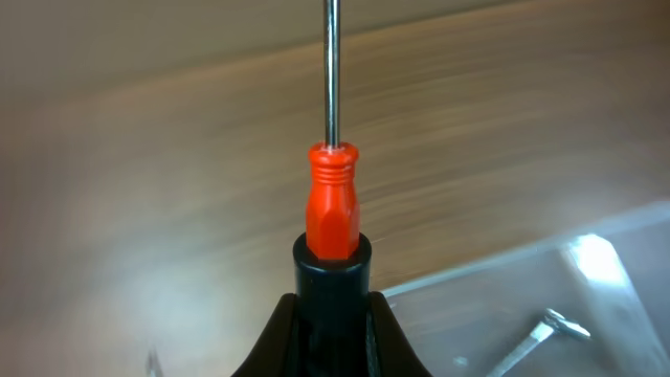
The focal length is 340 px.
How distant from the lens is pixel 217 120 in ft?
1.37

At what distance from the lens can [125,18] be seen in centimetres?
36.2

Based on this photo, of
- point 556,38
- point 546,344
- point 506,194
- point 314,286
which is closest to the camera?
point 314,286

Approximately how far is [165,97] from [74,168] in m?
0.14

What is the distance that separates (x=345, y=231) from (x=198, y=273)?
33.5 cm

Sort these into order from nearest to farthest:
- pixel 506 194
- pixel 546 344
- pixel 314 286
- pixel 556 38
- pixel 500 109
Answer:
pixel 314 286
pixel 546 344
pixel 506 194
pixel 500 109
pixel 556 38

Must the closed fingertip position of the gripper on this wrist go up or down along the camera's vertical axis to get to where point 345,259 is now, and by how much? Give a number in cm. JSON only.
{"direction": "up", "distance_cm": 1.7}

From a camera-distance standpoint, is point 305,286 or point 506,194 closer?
point 305,286

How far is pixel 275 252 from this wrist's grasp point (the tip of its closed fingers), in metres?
0.29

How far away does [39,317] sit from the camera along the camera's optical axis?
35.7 centimetres

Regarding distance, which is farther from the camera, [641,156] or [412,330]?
[641,156]

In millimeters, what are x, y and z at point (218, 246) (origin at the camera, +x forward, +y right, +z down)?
(374, -130, 63)

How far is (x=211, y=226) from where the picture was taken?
381 mm

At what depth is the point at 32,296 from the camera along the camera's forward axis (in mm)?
362

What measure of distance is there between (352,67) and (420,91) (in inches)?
3.60

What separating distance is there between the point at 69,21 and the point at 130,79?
0.09 m

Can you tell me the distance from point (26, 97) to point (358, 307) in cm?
54.7

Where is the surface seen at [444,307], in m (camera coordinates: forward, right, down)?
(0.352, 0.112, 0.122)

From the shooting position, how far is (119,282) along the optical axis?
0.36m

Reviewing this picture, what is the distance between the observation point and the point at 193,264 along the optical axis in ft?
1.21

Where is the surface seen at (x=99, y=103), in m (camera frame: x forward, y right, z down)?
(0.426, -0.299, -0.109)

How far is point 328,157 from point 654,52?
1.869 feet

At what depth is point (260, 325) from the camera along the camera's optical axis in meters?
0.35

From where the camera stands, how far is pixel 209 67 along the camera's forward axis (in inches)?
17.21

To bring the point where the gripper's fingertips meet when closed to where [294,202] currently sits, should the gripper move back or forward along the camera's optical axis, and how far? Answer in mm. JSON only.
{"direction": "forward", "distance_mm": 291}

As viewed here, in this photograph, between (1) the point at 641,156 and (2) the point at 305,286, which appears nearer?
(2) the point at 305,286

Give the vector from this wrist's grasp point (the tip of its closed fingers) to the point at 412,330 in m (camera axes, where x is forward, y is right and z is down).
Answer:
(0.252, 0.079, 0.110)
